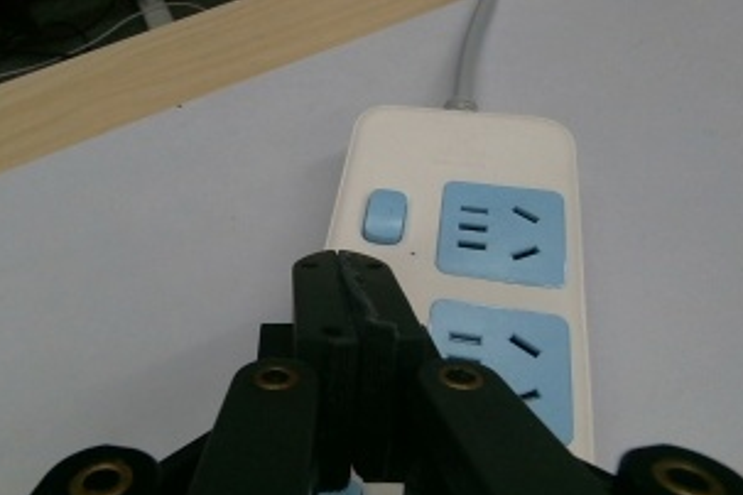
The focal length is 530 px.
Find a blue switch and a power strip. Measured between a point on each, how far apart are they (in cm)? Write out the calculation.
Blue switch: pixel (386, 216), depth ≈ 15.6 cm
Power strip: pixel (494, 243), depth ≈ 14.9 cm
Offset in the image plane ≈ 3.0 cm
Depth offset = 15.6 − 14.9 = 0.7 cm
Total distance = √(offset in the image plane² + depth offset²) = √(3.0² + 0.7²) = 3.1 cm
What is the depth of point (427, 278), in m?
0.146
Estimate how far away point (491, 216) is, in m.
0.154
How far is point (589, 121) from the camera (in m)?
0.210
